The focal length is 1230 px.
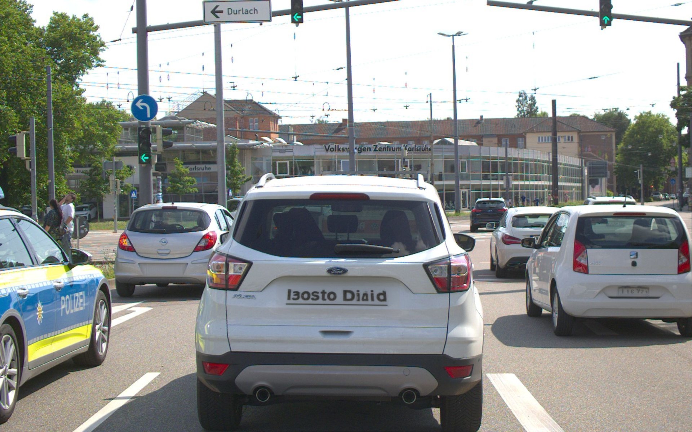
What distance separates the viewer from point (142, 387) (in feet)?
32.7

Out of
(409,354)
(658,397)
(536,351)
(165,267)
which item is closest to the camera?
(409,354)

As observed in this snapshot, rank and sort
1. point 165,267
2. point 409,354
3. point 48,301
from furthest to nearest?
point 165,267
point 48,301
point 409,354

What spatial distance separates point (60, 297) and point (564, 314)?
21.9 feet

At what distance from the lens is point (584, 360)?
38.7ft

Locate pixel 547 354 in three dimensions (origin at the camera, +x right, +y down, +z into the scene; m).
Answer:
(2.02, 1.41, 12.27)

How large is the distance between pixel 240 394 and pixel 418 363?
3.39ft

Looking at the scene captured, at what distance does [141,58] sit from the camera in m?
27.0

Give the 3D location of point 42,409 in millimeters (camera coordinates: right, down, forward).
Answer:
(-2170, 1420, 8901)

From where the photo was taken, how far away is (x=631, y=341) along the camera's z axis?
13459mm

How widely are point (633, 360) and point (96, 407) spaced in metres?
5.41

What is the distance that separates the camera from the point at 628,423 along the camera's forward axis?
8553 millimetres

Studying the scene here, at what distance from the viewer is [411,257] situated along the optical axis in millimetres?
7132

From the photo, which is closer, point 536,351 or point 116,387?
point 116,387

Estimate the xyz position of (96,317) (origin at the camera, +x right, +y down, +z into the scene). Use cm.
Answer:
(-211, 90, 1050)

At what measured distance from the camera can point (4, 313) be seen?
7.91m

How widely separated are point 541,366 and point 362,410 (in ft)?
14.4

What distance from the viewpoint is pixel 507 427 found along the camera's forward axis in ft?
26.8

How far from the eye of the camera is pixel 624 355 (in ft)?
39.8

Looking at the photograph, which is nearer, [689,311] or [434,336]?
[434,336]

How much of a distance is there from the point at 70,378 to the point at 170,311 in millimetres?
6349

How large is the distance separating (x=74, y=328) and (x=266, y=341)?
3308 millimetres

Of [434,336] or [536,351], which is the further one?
[536,351]
